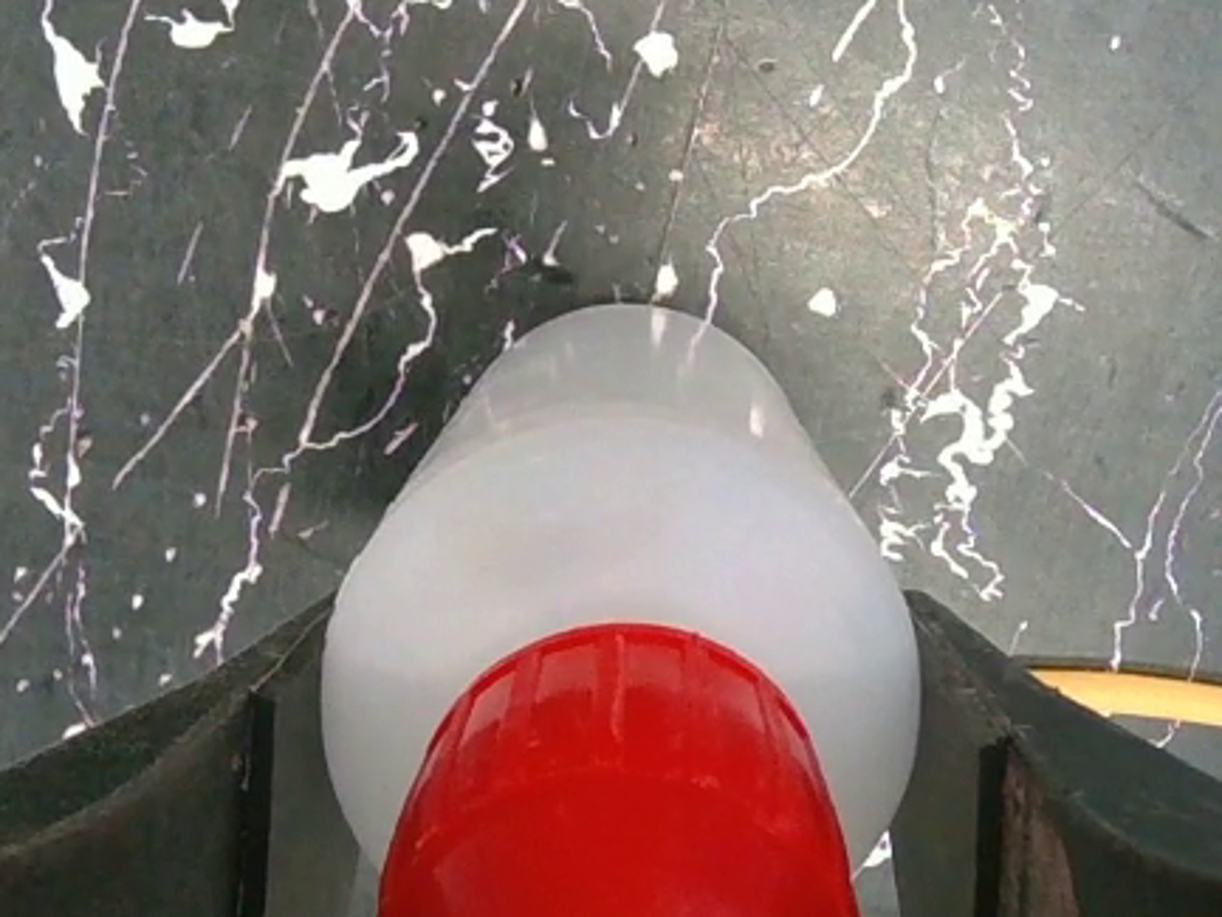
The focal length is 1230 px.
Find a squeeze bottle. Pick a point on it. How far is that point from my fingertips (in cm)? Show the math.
Where the fingertips would meet: pixel (628, 617), depth ≈ 14.9 cm
Squeeze bottle: pixel (619, 701), depth ≈ 8.9 cm
Forward = object depth − fingertip depth = 8.9 − 14.9 = -6.0 cm
Right of the fingertips ≈ 0.2 cm
Down from the fingertips ≈ -0.1 cm
Distance = √(forward² + right² + down²) = √((-6.0)² + 0.2² + (-0.1)²) = 6.0 cm
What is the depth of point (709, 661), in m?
0.097
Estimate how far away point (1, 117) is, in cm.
18.9
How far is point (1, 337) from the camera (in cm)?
19.7
